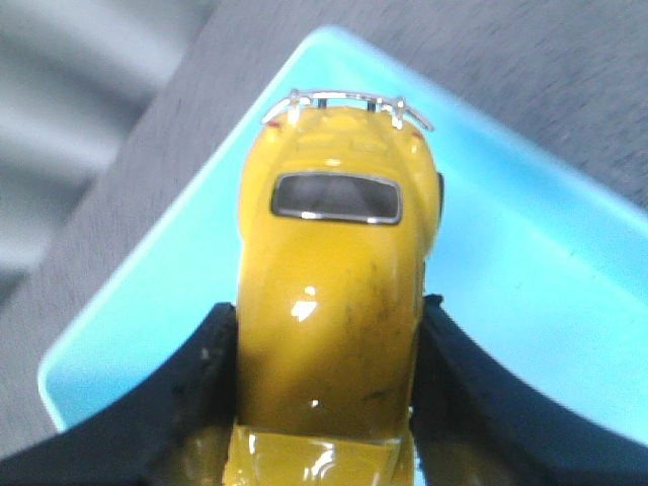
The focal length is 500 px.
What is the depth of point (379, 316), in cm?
9.4
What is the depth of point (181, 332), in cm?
28.8
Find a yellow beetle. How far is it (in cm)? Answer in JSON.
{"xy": [340, 199], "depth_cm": 10.0}
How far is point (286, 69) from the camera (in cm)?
24.2
